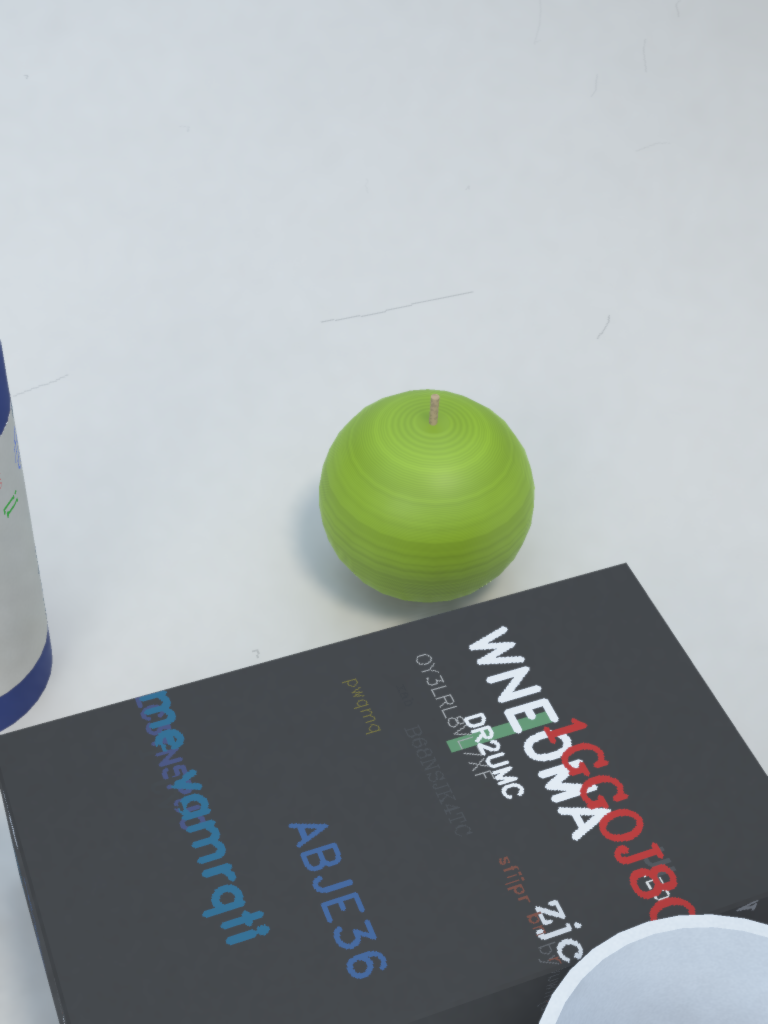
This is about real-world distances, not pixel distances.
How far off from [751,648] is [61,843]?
0.759 ft

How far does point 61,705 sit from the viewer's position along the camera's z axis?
47.2cm

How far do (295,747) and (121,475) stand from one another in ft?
0.59

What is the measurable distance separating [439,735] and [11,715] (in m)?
0.14

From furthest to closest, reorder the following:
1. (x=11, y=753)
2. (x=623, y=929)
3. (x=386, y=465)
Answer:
(x=386, y=465)
(x=11, y=753)
(x=623, y=929)

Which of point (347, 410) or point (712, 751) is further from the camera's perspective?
point (347, 410)

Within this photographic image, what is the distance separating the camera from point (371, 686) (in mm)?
402

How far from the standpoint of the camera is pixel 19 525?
42.7 cm

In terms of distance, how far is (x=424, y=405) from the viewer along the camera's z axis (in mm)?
480

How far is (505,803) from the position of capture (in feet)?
1.25

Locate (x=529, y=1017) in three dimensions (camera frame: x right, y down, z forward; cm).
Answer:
(3.3, 11.4, 36.3)

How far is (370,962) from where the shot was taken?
34.9 cm

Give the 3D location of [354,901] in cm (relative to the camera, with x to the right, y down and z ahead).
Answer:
(-0.7, 8.7, 35.9)

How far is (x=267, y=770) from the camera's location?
383 mm

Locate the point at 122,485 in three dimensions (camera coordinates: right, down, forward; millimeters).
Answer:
(-87, -9, 536)

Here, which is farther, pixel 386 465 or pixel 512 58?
pixel 512 58

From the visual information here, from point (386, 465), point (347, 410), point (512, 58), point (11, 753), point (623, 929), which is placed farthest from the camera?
point (512, 58)

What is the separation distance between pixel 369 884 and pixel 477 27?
504mm

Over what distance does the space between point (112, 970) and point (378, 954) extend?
2.26 inches

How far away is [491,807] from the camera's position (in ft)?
1.24

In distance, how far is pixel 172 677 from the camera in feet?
1.58

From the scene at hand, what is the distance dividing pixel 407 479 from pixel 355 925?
14.9cm

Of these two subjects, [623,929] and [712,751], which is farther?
[712,751]
